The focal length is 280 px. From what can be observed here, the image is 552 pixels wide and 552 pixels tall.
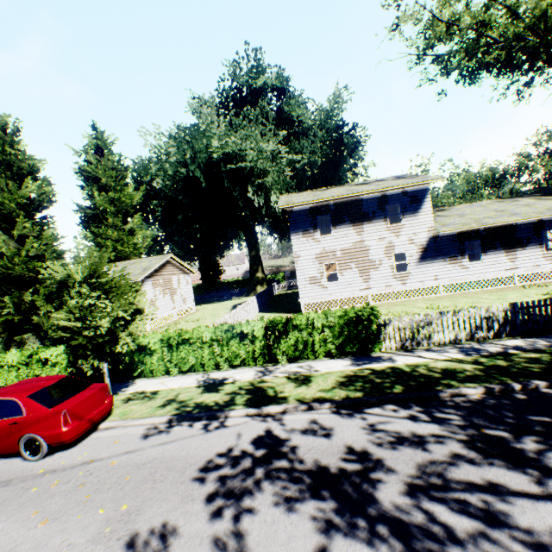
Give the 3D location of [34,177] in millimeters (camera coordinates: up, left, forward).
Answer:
(7631, 18629, 21328)

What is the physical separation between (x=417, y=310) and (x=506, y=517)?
46.1 ft

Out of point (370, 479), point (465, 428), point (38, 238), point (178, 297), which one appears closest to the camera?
point (370, 479)

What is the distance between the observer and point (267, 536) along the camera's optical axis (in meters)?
3.98

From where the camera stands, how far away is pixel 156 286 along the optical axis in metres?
25.5

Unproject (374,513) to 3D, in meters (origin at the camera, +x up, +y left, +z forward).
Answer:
(-3.52, -1.46, 4.09)

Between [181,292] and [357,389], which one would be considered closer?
[357,389]

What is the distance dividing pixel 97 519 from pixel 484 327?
40.0 feet

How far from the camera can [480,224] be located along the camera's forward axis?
60.2ft

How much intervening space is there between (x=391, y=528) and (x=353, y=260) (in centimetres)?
1770

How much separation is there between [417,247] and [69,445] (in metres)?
21.1

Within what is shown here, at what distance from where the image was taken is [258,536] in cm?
402

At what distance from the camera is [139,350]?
1134 cm

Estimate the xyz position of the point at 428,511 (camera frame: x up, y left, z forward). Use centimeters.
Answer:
(-342, -221, 401)

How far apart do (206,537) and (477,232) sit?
74.5 feet

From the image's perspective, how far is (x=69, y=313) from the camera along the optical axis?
27.7ft

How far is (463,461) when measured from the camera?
4.81 metres

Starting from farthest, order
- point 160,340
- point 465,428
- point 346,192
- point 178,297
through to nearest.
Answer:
point 178,297 > point 346,192 > point 160,340 > point 465,428

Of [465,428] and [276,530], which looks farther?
[465,428]

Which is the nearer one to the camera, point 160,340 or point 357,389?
point 357,389

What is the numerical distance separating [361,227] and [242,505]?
18612mm

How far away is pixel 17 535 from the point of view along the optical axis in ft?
15.3

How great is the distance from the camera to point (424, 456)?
5.06 metres
